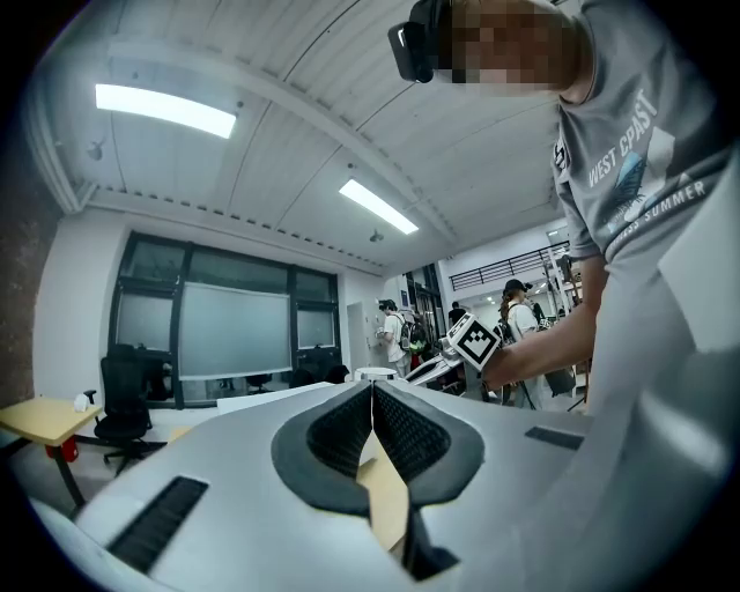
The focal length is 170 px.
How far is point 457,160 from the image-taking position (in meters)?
1.545

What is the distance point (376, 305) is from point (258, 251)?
7.344ft

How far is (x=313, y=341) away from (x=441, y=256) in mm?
2991

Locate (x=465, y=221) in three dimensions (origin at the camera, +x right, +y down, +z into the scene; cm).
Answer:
(163.1, -128.4, 270.2)

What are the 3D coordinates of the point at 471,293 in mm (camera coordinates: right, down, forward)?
(2814, -50, 4560)

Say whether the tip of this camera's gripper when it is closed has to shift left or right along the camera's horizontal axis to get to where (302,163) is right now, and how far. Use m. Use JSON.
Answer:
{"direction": "left", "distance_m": 0.724}

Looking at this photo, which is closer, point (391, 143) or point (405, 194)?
point (391, 143)

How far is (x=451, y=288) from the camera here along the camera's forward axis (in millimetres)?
4905

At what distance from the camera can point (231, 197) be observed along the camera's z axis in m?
1.650

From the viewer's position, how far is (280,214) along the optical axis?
7.105 ft

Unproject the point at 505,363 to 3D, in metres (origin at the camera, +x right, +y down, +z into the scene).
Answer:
(0.223, 0.115, 0.238)

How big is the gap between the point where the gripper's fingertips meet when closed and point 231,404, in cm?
60.6

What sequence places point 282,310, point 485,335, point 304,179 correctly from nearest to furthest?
point 485,335 → point 304,179 → point 282,310

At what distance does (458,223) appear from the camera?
277.0 cm

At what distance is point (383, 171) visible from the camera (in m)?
1.492

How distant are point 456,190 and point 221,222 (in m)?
3.235

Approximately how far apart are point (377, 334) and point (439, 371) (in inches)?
113.52

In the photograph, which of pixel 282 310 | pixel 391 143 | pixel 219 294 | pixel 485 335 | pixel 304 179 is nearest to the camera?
pixel 485 335

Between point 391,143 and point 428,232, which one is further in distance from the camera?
point 428,232

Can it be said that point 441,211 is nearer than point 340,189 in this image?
No

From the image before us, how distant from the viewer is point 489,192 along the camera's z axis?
2.004 m

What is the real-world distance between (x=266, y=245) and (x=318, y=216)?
914mm

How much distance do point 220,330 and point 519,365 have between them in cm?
297.9

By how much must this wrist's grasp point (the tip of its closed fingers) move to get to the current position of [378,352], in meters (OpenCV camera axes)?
(0.115, 0.973, 2.921)

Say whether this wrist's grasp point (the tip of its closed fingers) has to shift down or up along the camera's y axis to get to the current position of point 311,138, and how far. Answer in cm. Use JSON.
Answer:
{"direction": "up", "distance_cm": 149.1}

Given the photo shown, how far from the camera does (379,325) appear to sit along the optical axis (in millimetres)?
3209

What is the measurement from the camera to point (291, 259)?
9.435 feet
